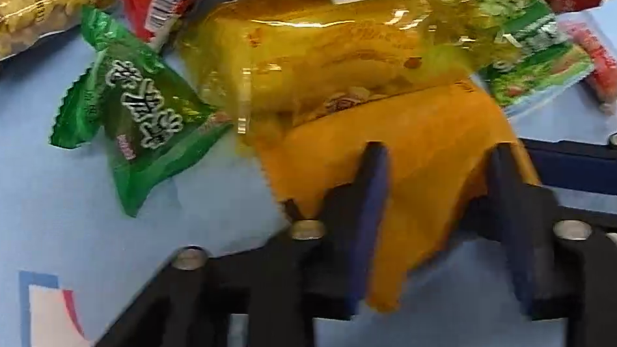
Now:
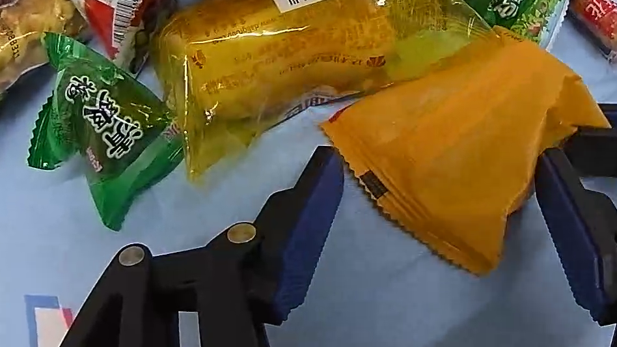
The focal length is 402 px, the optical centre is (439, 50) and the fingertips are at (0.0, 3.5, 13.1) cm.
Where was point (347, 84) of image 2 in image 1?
[380, 86]
